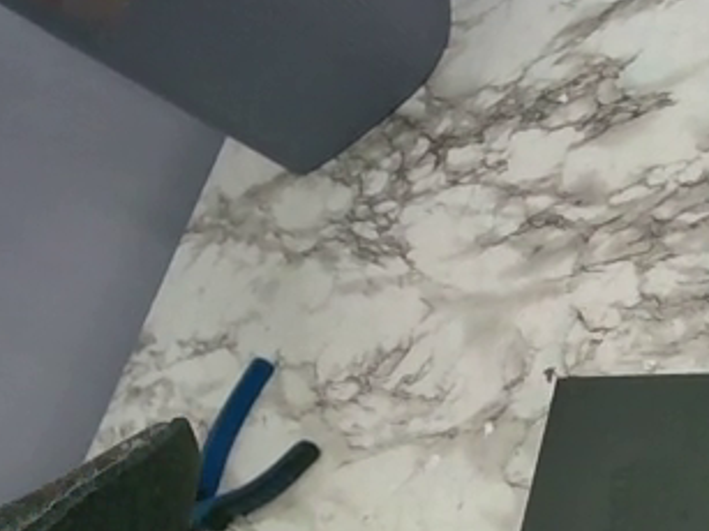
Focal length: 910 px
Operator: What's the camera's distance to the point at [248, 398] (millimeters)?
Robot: Depth: 673 mm.
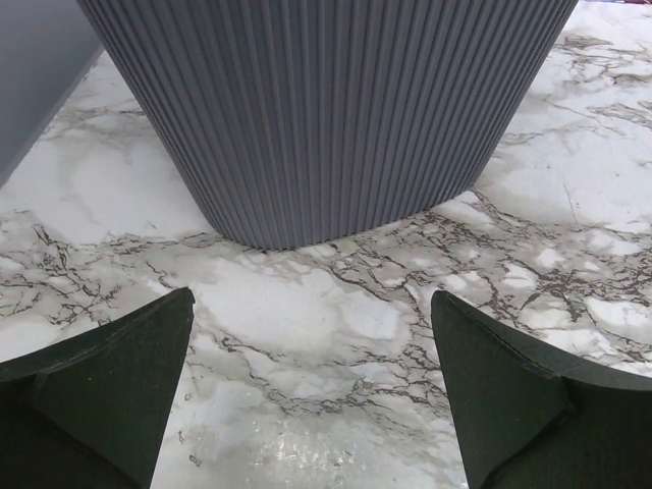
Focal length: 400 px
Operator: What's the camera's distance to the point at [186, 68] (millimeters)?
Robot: Depth: 130 mm.
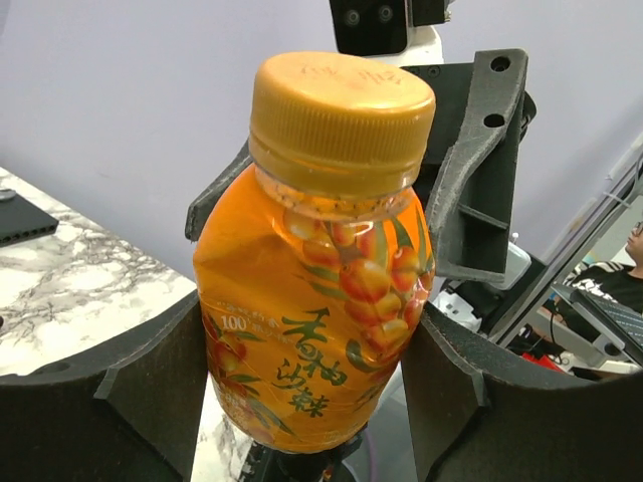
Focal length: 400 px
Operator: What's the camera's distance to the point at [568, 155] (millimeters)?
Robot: Depth: 638 mm.
